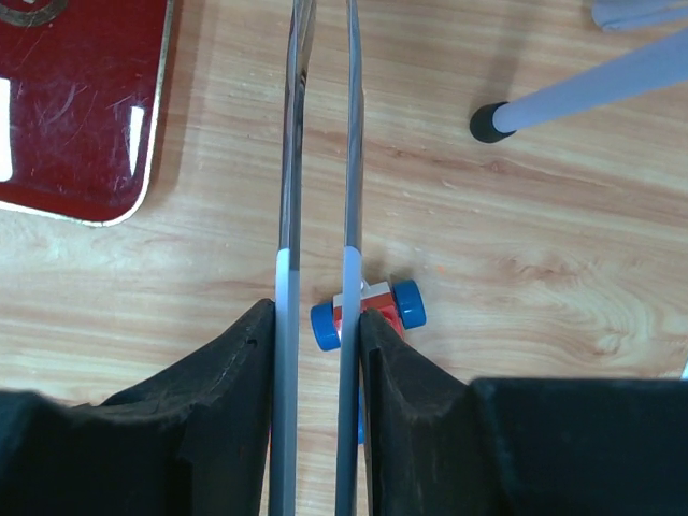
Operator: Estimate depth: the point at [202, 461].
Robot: 6.3cm.
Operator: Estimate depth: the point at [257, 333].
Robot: 11.2cm.
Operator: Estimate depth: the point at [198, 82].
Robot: 24.5cm.
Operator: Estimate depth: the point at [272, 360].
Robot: 12.5cm.
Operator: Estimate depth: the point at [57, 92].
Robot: 24.3cm.
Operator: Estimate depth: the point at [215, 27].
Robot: 23.8cm.
